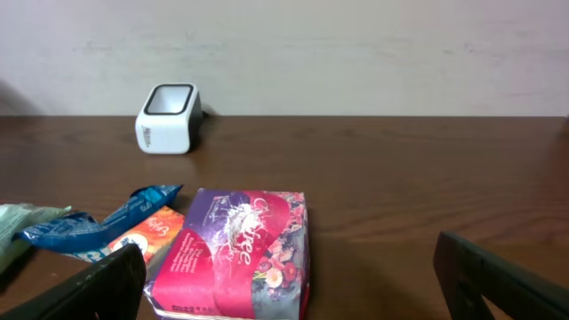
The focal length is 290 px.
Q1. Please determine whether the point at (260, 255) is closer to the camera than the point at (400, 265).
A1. yes

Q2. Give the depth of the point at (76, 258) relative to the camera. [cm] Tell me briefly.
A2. The camera is 30.0cm from the point at (76, 258).

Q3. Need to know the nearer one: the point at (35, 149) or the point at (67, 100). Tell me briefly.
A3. Pretty sure it's the point at (35, 149).

